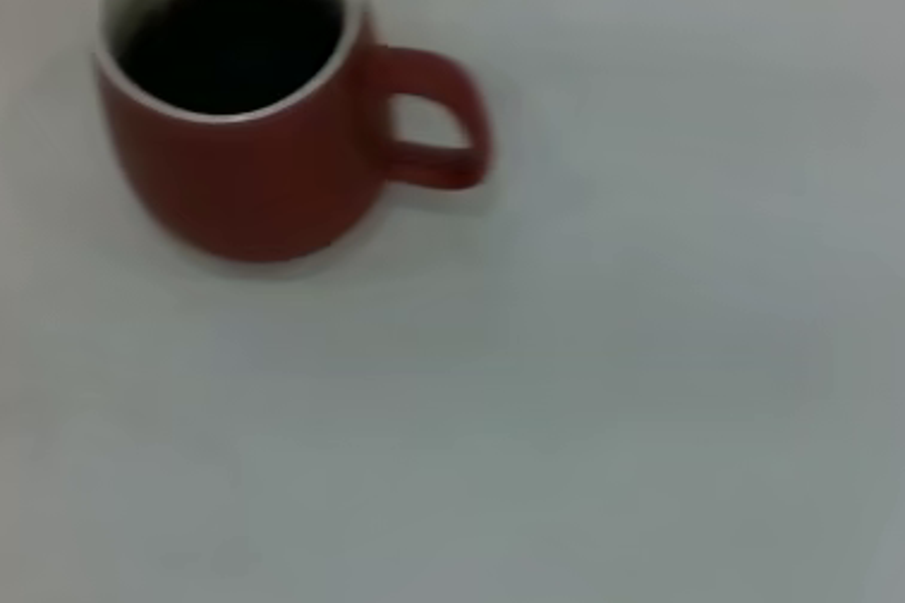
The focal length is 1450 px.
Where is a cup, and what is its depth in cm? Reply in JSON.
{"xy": [264, 185], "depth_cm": 45.6}
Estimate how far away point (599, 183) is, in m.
0.515
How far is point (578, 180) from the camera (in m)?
0.515
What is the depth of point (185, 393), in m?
0.484
